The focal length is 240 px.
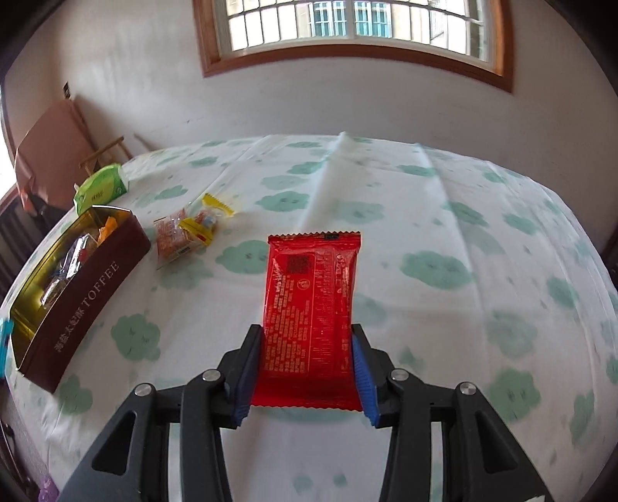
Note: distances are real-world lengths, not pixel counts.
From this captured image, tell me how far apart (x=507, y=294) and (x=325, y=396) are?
0.633 ft

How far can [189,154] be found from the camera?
1.538ft

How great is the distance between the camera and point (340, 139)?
384 mm

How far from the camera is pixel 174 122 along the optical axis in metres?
1.132

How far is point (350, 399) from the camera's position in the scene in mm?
95

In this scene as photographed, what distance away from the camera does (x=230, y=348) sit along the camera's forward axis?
15.6 cm

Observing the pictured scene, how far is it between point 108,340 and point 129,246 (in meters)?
0.106

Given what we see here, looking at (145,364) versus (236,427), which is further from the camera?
(145,364)

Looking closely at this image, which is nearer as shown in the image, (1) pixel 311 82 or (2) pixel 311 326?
(2) pixel 311 326

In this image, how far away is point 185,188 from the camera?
1.115ft

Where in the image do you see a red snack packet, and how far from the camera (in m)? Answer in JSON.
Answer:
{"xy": [313, 305], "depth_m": 0.119}

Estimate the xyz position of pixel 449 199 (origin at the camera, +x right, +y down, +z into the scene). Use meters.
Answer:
(0.191, -0.090, 0.263)

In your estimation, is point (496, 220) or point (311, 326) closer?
point (311, 326)

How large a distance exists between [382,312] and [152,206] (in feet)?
1.183

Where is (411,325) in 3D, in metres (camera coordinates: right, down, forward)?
(0.077, 0.042, 0.157)

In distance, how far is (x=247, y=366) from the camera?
85 millimetres

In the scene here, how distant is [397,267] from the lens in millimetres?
194

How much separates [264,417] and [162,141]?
5.779 ft
